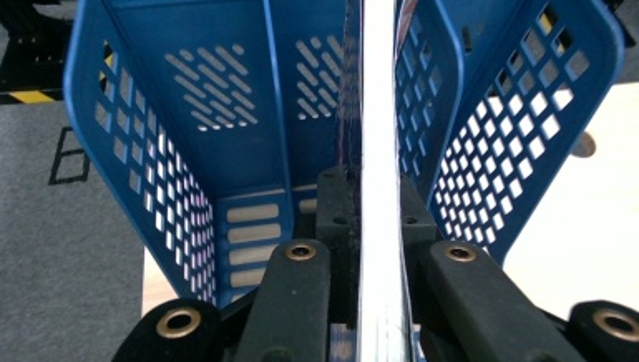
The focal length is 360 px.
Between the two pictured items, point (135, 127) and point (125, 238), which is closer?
point (135, 127)

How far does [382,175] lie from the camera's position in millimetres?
77

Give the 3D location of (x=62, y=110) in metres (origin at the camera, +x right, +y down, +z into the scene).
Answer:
(-0.856, -0.235, 1.215)

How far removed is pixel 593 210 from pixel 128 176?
1.627ft

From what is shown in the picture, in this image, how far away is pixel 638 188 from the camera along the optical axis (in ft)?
1.448

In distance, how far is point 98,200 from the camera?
1076 mm

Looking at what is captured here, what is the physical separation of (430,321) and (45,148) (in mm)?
1397

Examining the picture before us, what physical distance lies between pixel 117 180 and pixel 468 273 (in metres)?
0.170

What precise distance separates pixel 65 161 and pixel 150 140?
1130mm

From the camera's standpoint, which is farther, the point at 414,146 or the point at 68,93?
the point at 414,146

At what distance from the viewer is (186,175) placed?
0.305 metres

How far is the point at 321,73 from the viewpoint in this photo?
10.44 inches

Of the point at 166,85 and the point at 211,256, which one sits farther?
the point at 211,256

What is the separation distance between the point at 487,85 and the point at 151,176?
0.827ft

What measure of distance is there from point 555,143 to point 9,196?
4.482ft

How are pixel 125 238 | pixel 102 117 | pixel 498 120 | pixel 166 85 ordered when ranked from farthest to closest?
pixel 125 238 > pixel 498 120 > pixel 166 85 > pixel 102 117

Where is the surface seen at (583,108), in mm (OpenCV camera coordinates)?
(146, -40, 193)

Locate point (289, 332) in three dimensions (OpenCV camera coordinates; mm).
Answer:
(-4, 23, 54)

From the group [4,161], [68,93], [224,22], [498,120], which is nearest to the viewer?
[68,93]

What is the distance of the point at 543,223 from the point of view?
418 mm

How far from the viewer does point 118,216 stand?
3.464 feet

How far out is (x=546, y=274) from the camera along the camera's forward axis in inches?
15.39

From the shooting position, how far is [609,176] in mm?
448
